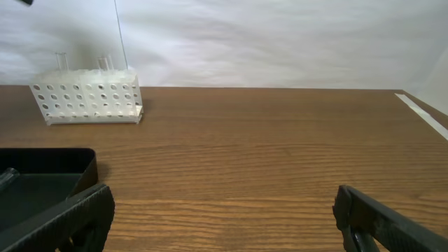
Is the black tray at column 58, row 171 positioned less than 200 mm from the arm's fingertips? Yes or no? Answer: No
